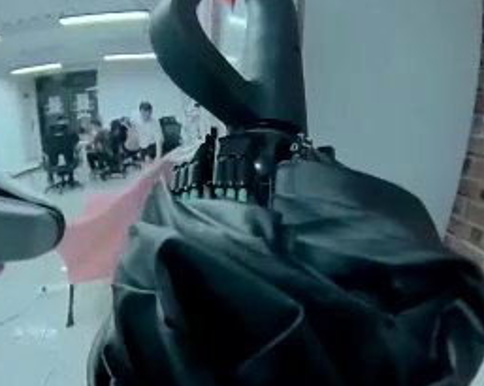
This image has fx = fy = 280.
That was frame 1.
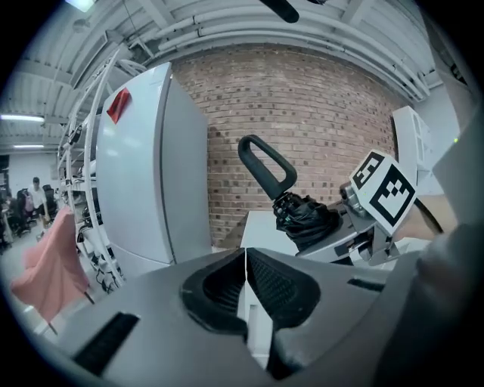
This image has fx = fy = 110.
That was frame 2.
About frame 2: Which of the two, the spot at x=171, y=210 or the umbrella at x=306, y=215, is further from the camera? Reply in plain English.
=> Between the spot at x=171, y=210 and the umbrella at x=306, y=215, the more distant from the lens is the spot at x=171, y=210.
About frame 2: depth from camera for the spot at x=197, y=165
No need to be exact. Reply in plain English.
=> The spot at x=197, y=165 appears at a camera distance of 686 millimeters.
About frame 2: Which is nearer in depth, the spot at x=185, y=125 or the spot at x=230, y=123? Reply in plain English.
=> The nearer to the camera, of the spot at x=185, y=125 and the spot at x=230, y=123, is the spot at x=185, y=125.
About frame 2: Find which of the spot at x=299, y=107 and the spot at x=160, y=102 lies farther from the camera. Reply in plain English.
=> When the spot at x=299, y=107 and the spot at x=160, y=102 are compared by camera distance, the farther is the spot at x=299, y=107.
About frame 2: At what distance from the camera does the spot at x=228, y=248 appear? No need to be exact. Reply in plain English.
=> The spot at x=228, y=248 sits 1021 millimeters from the camera.
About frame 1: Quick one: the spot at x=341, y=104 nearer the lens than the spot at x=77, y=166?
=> yes
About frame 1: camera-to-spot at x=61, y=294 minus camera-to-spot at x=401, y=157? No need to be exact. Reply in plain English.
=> From the viewpoint, the spot at x=61, y=294 is farther than the spot at x=401, y=157 by approximately 1034 millimeters.
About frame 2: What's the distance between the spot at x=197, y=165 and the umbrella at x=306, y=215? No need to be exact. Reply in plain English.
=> Taking depth into account, the spot at x=197, y=165 and the umbrella at x=306, y=215 are 687 millimeters apart.
